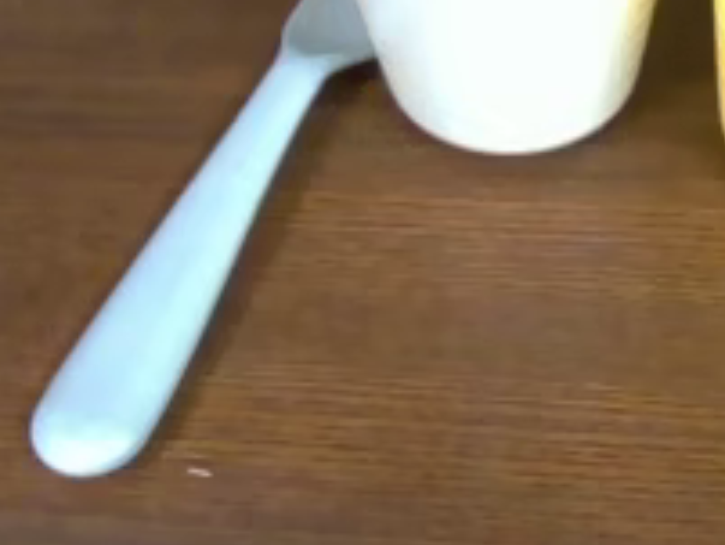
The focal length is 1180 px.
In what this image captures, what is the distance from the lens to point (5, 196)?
27.3cm

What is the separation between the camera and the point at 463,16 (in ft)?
0.717

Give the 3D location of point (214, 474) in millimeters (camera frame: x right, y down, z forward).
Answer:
(-26, 37, 223)

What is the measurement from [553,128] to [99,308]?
10.0cm

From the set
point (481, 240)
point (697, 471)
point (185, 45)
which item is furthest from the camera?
point (185, 45)

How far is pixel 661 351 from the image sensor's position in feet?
0.728

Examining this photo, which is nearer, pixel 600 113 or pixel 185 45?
pixel 600 113

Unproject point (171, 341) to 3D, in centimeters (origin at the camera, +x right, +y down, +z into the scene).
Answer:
(-3.5, 1.3, 23.3)

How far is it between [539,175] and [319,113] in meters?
0.053

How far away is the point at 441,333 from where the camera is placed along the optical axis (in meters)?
0.233

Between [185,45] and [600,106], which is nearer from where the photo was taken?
[600,106]

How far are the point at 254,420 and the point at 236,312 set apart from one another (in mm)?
26

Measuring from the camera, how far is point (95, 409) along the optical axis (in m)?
0.226

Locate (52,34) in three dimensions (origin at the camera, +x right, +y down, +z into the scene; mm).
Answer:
(-71, -56, 303)

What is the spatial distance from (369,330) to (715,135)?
0.289 ft

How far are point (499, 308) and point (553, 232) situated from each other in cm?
2.2

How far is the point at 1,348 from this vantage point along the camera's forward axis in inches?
9.78

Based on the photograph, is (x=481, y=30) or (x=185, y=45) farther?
(x=185, y=45)

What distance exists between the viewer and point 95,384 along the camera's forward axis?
0.753 ft

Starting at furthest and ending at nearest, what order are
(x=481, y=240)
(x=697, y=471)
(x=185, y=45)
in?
(x=185, y=45) → (x=481, y=240) → (x=697, y=471)

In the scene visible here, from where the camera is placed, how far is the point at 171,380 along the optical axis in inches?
9.07

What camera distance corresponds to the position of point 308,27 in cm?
27.7

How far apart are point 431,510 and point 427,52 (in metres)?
0.089
